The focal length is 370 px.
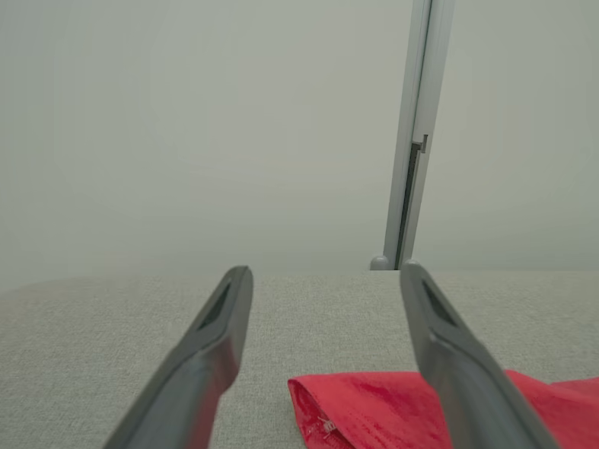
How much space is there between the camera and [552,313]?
37.3cm

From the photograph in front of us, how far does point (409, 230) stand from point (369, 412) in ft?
1.956

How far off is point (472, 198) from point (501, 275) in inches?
11.49

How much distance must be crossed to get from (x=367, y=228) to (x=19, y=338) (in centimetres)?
59.9

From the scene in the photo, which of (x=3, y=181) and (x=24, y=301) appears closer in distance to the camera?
(x=24, y=301)

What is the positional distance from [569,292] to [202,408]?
50.1cm

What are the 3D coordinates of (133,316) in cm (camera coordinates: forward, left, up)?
(38.7, 16.8, -9.5)

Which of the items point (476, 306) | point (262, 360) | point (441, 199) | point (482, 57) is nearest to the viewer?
point (262, 360)

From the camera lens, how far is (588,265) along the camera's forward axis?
777mm

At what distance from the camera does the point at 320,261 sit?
818 millimetres

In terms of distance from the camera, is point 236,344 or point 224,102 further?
point 224,102

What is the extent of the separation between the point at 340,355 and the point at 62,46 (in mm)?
703

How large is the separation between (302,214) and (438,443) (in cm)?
60.2

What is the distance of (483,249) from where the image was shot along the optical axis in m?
0.779

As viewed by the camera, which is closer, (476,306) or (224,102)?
(476,306)

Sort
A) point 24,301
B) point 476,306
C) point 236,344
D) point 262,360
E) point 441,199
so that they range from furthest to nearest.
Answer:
point 441,199 → point 24,301 → point 476,306 → point 262,360 → point 236,344

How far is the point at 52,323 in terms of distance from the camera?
1.262ft

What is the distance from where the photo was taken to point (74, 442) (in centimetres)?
24.7

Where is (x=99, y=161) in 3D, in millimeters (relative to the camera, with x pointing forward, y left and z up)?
(748, 378, 118)

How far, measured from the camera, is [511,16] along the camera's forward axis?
620 millimetres

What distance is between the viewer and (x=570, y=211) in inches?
29.00

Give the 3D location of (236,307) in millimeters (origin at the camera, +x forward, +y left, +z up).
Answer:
(87, 15, -20)

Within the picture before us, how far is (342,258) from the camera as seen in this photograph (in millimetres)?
815
